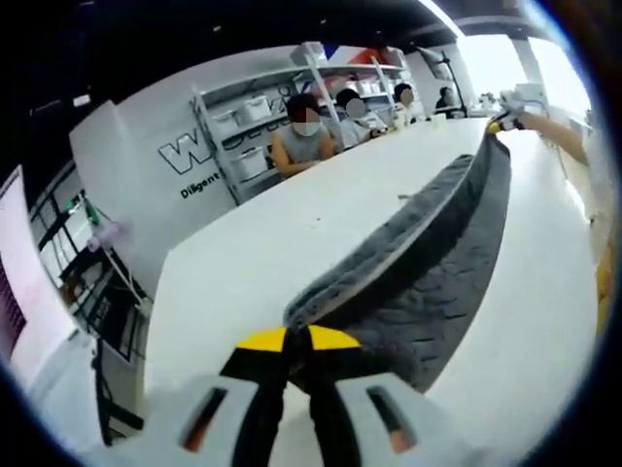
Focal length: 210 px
depth to the surface at (462, 302) (mm) ... 154
further back: the surface at (217, 349) or the surface at (374, 164) ... surface at (374, 164)
distance camera to the surface at (360, 365) (mm) ... 69
which nearer the surface at (402, 189) or the surface at (229, 313) ... surface at (229, 313)
the surface at (360, 365) → the surface at (462, 302) length (mm) ... 160
